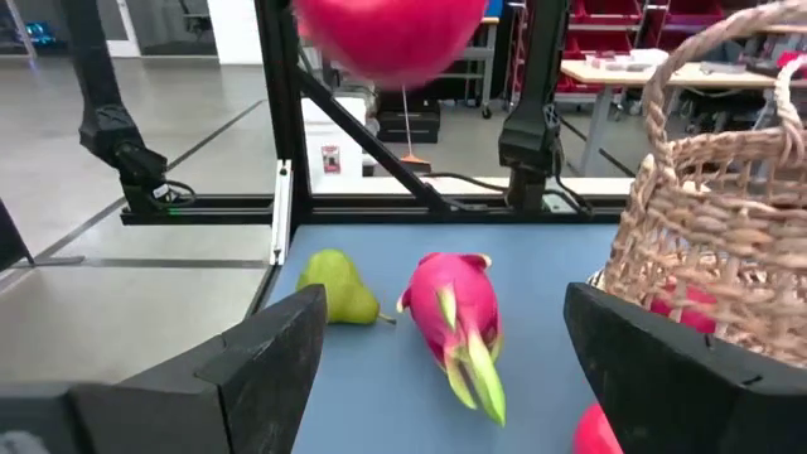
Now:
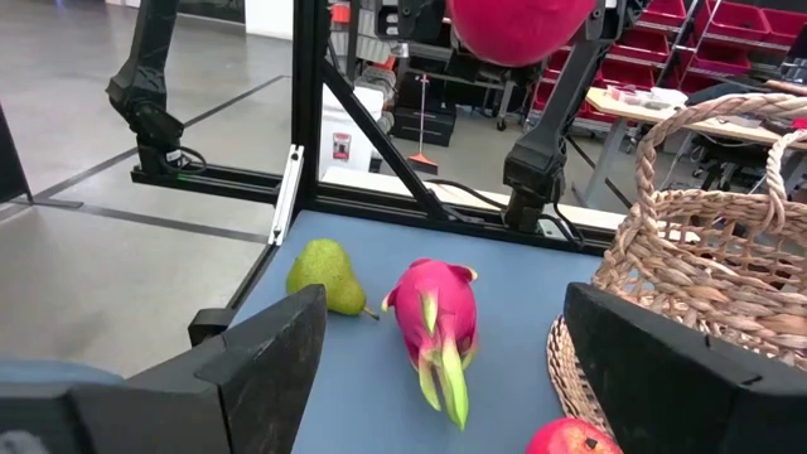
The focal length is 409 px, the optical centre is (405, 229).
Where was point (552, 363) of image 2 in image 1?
hidden
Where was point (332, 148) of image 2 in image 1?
[322, 162]
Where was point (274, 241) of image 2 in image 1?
[275, 261]
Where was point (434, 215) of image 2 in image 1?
[435, 208]
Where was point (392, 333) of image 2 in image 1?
[412, 335]
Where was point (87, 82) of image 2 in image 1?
[71, 137]
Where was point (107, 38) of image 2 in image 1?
hidden
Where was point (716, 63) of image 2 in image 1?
[690, 17]
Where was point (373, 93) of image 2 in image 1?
[355, 101]
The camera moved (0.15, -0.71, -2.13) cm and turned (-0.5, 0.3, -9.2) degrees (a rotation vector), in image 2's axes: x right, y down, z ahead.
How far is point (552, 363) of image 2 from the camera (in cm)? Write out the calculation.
Same point in image 1: hidden, so can't triangulate
Depth ≈ 43.9 cm
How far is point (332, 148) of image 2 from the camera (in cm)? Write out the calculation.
Same point in image 1: (322, 162)
Lens distortion: small
Corrected for the turn = (322, 162) rotated by (0.5, -0.3, 9.2) degrees = (332, 146)
Shift in y = 146 - 148 = -2 px, too small to triangulate
Depth ≈ 232.8 cm
